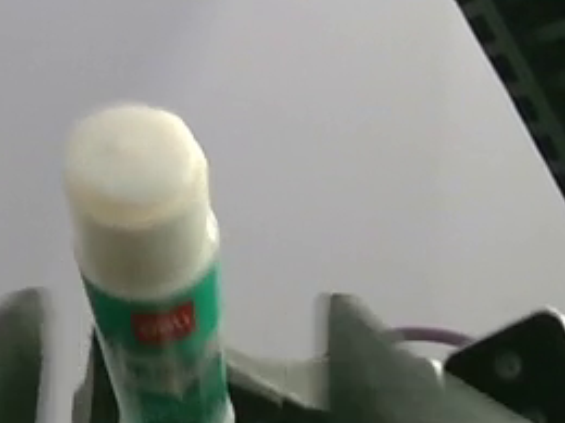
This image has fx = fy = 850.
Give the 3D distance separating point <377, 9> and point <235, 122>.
18.3 cm
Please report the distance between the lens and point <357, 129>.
83.9 cm
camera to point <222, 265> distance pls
80.2 cm
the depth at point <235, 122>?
80.6 cm
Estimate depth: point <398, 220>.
85.1 cm
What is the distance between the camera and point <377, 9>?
84.5 cm
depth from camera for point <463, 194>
87.0 cm
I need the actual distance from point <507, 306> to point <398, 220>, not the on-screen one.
14.9 cm
